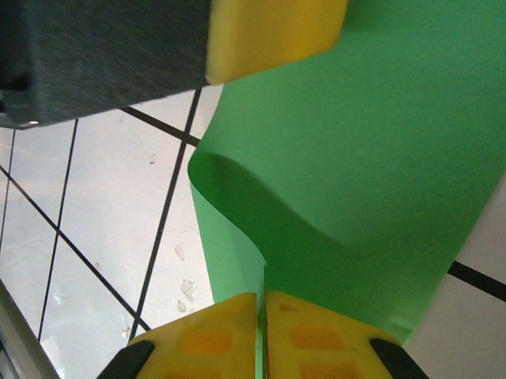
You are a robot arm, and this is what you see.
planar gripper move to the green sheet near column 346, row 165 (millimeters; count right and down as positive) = 27, -37
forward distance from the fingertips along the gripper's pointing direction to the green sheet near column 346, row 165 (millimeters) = 23
